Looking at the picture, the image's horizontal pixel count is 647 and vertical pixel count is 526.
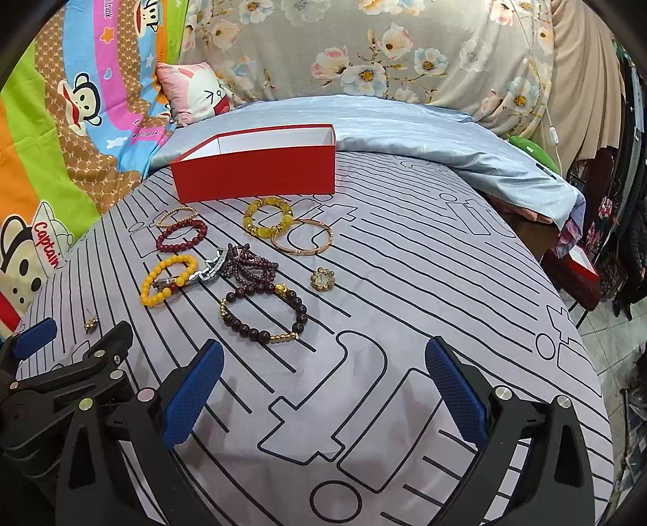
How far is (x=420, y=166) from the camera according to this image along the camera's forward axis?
0.410 metres

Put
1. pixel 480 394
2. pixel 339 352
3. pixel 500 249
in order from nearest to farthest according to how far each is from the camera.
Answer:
pixel 480 394 → pixel 339 352 → pixel 500 249

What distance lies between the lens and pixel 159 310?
0.175m

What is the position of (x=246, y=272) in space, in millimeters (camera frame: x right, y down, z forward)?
(-64, 0, 196)

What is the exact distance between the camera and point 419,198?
12.06 inches

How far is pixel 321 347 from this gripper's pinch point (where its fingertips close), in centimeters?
2.9

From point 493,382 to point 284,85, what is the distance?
1329 millimetres

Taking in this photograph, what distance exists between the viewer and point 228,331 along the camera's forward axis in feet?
0.537

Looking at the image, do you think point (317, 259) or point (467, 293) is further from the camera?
point (317, 259)

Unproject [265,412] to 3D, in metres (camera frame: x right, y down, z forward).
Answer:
(-0.033, 0.078, 0.122)

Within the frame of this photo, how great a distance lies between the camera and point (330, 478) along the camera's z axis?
0.309 feet

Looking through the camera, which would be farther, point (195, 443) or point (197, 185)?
point (197, 185)

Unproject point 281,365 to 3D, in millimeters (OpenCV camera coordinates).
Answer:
(-27, 58, 146)

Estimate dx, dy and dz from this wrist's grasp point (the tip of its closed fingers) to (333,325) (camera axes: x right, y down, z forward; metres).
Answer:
(0.004, 0.000, 0.039)

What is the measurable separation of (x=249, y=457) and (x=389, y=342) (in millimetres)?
112

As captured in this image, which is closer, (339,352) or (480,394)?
(480,394)

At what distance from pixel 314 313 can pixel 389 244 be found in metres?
0.104

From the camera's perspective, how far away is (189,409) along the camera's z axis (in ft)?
0.235

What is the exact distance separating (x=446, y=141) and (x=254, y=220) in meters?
0.506

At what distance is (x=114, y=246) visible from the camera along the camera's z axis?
244 mm

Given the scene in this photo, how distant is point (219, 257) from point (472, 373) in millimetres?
204

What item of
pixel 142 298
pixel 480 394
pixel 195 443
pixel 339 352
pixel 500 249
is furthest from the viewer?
pixel 500 249

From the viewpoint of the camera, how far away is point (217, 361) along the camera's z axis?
0.105 meters

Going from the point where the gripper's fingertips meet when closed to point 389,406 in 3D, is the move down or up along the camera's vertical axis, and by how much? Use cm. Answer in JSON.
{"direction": "down", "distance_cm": 3.9}

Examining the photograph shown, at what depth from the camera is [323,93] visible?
100.2cm

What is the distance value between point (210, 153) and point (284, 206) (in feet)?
0.814

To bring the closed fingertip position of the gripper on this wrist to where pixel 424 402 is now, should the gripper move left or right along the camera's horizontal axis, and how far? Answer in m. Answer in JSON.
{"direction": "right", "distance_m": 0.057}
